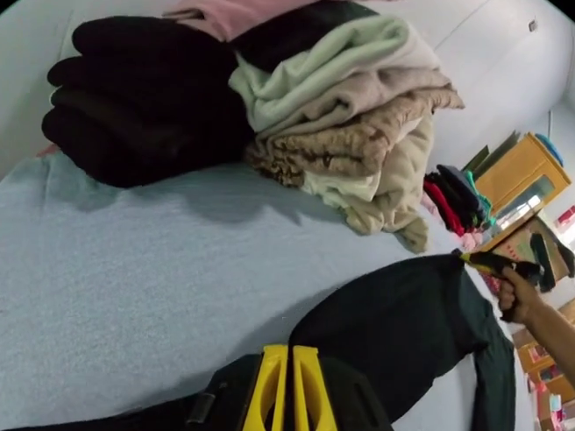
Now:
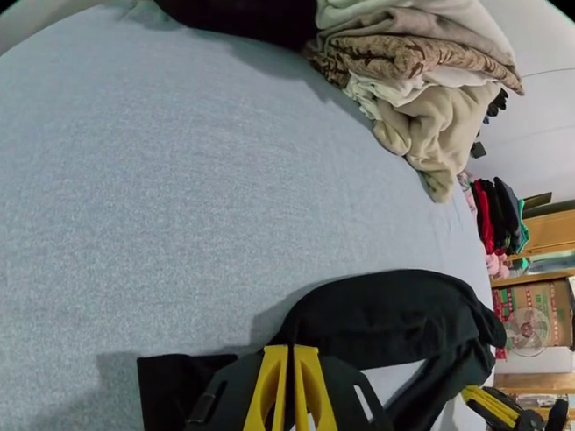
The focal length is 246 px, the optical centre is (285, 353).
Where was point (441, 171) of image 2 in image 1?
[414, 221]
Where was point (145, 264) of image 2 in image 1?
out of view
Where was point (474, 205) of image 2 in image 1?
[432, 203]
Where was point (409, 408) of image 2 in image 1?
out of view
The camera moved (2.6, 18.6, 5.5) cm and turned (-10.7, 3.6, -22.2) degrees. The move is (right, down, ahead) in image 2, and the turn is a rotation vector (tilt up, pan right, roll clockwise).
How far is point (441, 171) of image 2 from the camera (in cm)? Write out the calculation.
Same point in image 1: (414, 221)
Lens distortion: too large to triangulate
Depth ≈ 47.9 cm
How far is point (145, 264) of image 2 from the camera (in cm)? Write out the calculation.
Same point in image 1: out of view, so can't triangulate
Depth ≈ 17.3 cm
